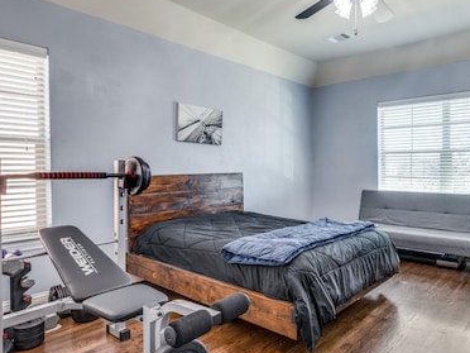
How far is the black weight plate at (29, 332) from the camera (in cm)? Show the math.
Edge pixels: (10, 337), (44, 326)
True size ≈ 23.8 cm
Apparent size = √((44 - 10)² + (337 - 326)²) = 36 px
Focal length ≈ 350 px
Distance = focal length × true size / apparent size = 350 × 23.8 / 36 = 231.4 cm
